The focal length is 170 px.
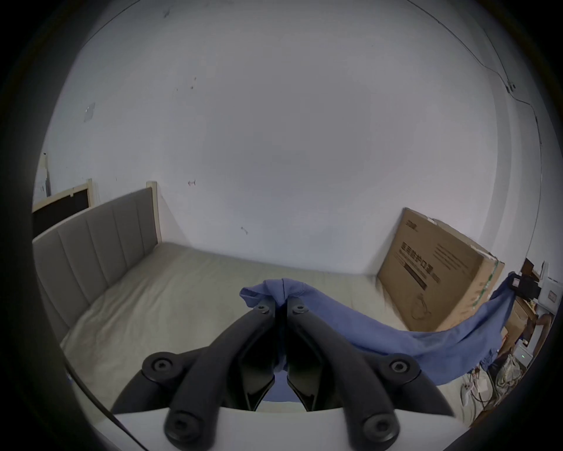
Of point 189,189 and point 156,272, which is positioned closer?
point 156,272

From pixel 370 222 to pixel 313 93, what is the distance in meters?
0.78

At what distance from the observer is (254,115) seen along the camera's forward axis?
69.8 cm

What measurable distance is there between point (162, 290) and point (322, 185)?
92.7 cm

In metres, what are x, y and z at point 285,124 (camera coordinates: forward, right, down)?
(0.716, 0.016, -0.493)

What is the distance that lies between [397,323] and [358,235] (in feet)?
1.82

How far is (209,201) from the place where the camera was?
866 millimetres

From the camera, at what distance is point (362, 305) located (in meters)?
0.73

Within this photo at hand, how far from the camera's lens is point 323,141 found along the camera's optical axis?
0.74 m

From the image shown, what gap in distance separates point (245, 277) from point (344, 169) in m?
0.76

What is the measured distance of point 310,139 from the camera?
0.74 m

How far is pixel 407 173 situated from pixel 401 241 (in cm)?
41.1

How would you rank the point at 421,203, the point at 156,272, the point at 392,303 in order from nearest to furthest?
1. the point at 156,272
2. the point at 392,303
3. the point at 421,203

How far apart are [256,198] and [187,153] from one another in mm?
467

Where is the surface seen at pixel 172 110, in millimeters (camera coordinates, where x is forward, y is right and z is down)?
(660, -625, -657)

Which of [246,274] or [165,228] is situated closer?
[246,274]

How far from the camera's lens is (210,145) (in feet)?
2.47

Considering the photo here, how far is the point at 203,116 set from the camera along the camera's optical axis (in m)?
0.69

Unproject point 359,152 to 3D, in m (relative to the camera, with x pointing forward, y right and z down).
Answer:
(0.750, 0.400, -0.384)

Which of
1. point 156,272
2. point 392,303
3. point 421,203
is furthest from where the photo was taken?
point 421,203

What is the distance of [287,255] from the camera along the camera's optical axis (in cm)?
97.8

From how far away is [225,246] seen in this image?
38.05 inches

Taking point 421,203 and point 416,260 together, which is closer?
point 416,260
